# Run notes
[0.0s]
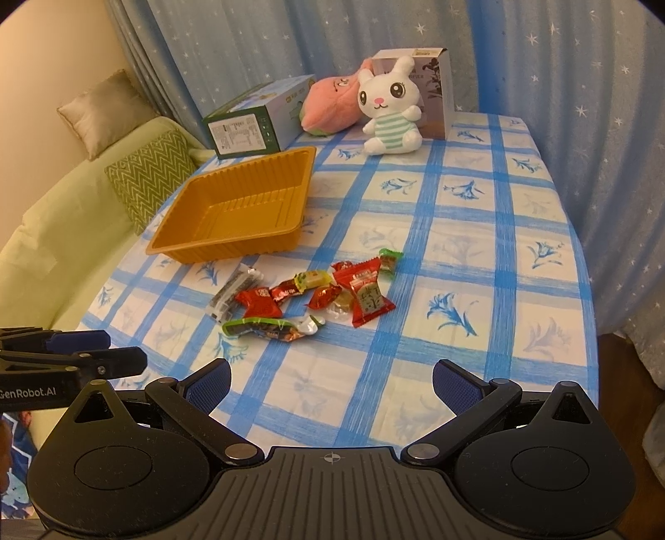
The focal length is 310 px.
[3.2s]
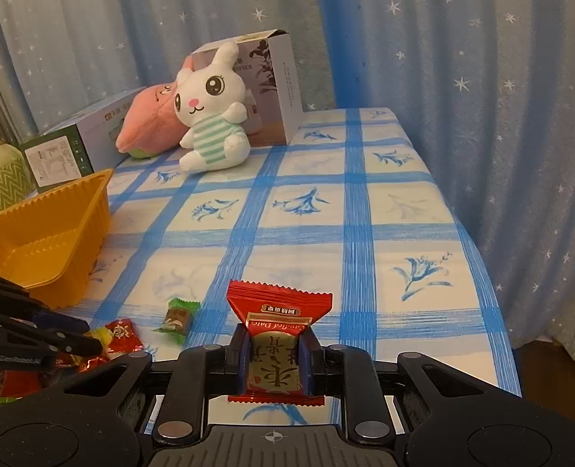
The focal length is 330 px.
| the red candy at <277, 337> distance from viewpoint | 12.8 centimeters |
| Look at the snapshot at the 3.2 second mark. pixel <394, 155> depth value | 45.4 centimeters |
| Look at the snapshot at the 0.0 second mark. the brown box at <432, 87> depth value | 47.5 centimeters |
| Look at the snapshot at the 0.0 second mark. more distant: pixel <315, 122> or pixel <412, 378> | pixel <315, 122> |
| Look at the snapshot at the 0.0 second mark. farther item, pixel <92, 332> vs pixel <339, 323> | pixel <339, 323> |
